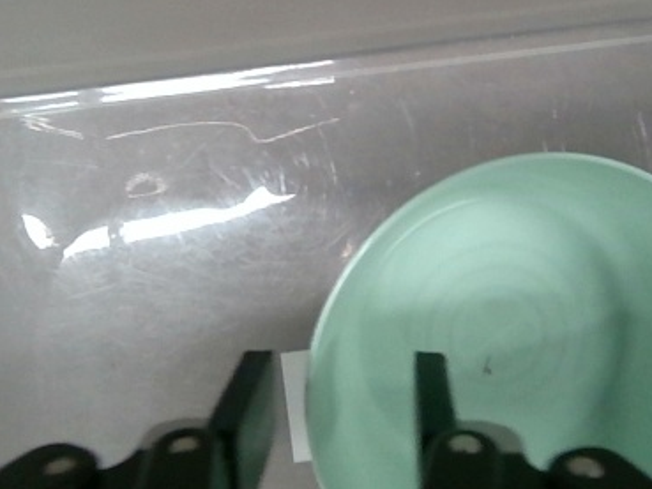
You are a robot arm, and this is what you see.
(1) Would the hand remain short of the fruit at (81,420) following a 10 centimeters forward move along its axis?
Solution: Not in frame.
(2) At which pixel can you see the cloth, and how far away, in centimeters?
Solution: Not in the image.
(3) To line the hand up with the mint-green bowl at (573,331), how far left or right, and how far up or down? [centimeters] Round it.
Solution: right: 7, then up: 0
